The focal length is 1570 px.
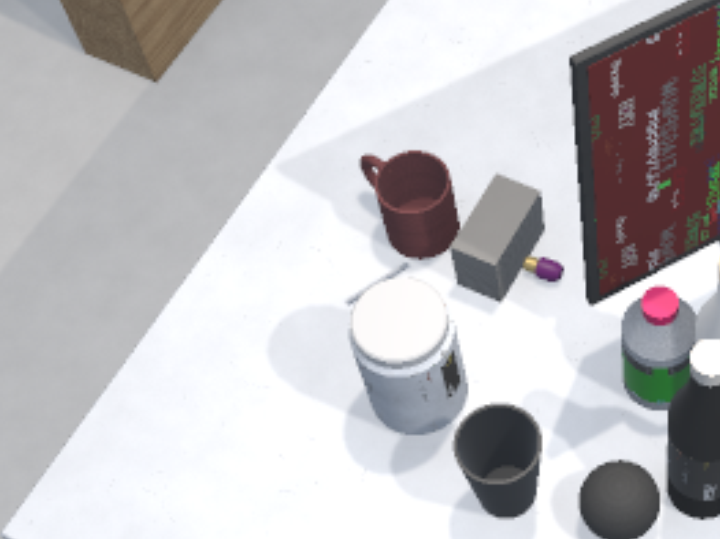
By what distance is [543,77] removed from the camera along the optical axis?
1.538 metres

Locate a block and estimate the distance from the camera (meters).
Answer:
(496, 236), 1.374 meters

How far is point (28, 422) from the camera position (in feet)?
7.779

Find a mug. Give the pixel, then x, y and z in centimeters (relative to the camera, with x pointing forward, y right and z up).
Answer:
[414,190], at (146.8, 5.1, 7.4)

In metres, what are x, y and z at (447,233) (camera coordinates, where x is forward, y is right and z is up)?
(1.433, 0.080, 0.032)

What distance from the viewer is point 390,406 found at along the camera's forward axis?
4.308 ft

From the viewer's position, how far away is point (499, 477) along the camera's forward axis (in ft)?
4.333

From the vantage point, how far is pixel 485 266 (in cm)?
137.0

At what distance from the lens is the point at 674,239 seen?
1287mm

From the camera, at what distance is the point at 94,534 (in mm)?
1360

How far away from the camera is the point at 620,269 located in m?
1.284

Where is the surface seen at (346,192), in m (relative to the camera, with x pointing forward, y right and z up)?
(1.502, -0.012, 0.072)
